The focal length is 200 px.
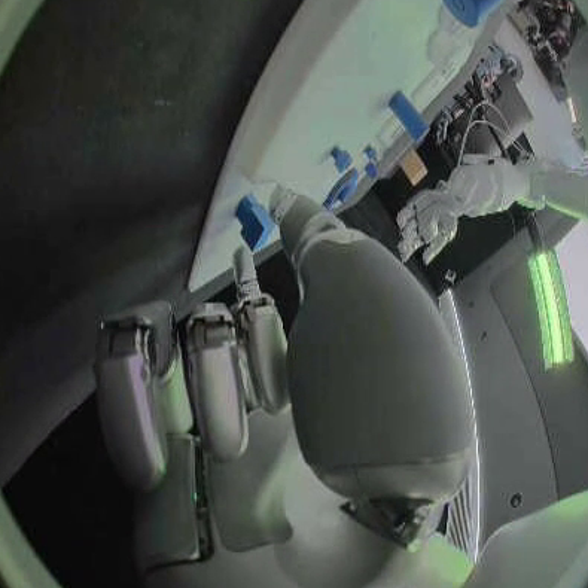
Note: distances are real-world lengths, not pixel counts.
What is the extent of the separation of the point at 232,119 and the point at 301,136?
0.036 metres

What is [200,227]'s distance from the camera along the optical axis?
0.123 metres

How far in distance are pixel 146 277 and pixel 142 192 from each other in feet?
0.195

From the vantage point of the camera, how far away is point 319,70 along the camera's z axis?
59 mm

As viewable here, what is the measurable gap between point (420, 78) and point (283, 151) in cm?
21.2

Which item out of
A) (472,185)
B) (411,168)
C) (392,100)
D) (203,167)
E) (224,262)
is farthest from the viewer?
(411,168)

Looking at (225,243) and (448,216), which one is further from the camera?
(448,216)

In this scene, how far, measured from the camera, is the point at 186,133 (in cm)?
6.5

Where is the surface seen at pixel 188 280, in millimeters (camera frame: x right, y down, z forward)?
(-94, -9, 165)

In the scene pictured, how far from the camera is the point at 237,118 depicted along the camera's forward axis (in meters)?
0.078

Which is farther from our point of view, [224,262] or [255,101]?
[224,262]

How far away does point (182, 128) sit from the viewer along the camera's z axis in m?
0.062

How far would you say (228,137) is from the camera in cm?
8.4

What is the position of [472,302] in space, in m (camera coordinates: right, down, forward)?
(2.169, 0.111, 1.862)

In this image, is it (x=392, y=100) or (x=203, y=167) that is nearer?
(x=203, y=167)

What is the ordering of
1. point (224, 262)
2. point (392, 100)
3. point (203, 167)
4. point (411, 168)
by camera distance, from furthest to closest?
point (411, 168), point (224, 262), point (392, 100), point (203, 167)

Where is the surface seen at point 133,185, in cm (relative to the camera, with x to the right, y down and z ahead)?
(-6.5, -3.4, 6.2)

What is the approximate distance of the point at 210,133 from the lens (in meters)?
0.074

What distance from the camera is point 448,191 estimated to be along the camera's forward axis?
0.312 metres

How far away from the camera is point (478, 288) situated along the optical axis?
190.8 centimetres

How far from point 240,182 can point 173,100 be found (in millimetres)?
61

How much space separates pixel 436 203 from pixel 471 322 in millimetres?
2231
